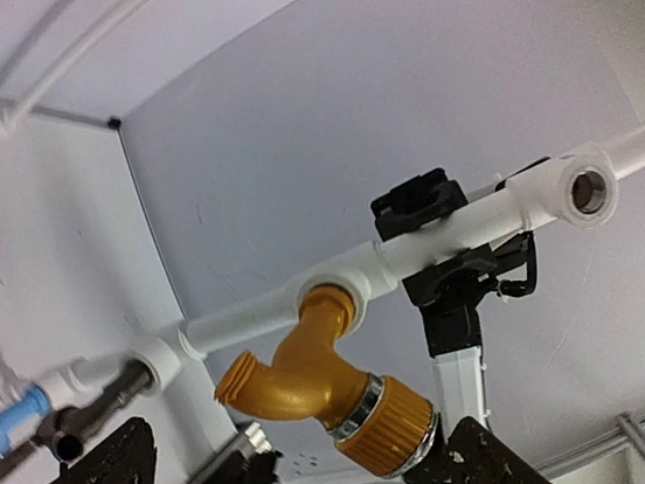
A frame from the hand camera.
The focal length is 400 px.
1. how far is it the black faucet located at (x=88, y=414) to the brass faucet located at (x=327, y=373)
Measure in metres. No need to be exact. Format: JSON
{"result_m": 0.16}
2. Let me know the depth of the brass faucet located at (x=327, y=373). Measure in metres. No need to be exact. Format: JSON
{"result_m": 0.15}
3. which of the surface at (x=392, y=277) and the surface at (x=155, y=403) does the camera see from farther away
Format: JSON
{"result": "surface at (x=155, y=403)"}
4. How far does the black faucet located at (x=88, y=414) lie from the point of view of this shot in metres? No need to be exact. Format: JSON
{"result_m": 0.20}
5. Report the depth value at the surface at (x=545, y=282). Measure in metres. No need to be exact. Format: JSON
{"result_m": 0.61}
6. Could you check if the surface at (x=455, y=377) is closer to the camera than 0.28 m? Format: JSON
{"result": false}
7. Give me the depth of the surface at (x=600, y=80). Measure in metres. No need to be exact. Format: JSON
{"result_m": 0.55}
8. Along the viewing direction, how far away is the surface at (x=274, y=30) in metres? No need to be exact. Format: JSON
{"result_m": 0.71}
